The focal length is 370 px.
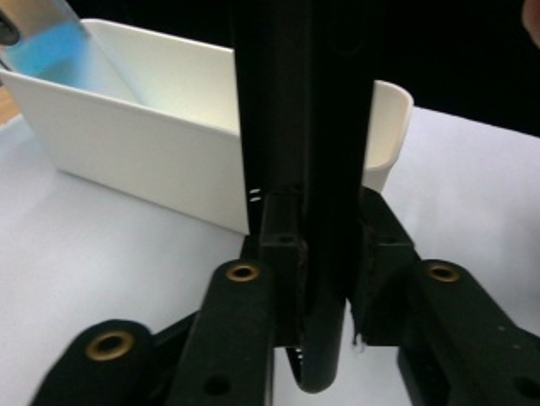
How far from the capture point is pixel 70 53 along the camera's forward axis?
0.972 feet

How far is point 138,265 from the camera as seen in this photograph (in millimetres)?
256

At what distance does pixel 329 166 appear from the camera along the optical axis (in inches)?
2.89

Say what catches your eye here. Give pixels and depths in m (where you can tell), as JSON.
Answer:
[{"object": "case", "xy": [305, 169]}, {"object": "phone", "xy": [34, 36], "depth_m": 0.272}, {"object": "bin", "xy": [137, 142], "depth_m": 0.244}]

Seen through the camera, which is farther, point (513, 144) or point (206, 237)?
point (513, 144)

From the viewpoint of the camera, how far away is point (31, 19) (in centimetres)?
27.1

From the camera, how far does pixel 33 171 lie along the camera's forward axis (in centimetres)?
32.0

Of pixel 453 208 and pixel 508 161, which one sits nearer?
pixel 453 208

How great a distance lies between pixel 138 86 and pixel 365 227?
304 millimetres

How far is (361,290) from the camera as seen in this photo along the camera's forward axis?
0.08 meters

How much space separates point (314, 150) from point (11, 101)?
0.48 metres

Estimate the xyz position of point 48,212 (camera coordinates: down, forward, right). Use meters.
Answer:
(0.007, 0.288, -0.168)

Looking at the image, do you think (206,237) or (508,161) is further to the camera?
(508,161)

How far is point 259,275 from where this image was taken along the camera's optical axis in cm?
7.2

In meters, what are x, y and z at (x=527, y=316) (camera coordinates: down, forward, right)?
(0.075, 0.234, 0.170)

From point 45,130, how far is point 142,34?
0.10 meters

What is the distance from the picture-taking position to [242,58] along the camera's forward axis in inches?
4.13

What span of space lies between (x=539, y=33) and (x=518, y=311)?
19.5 cm
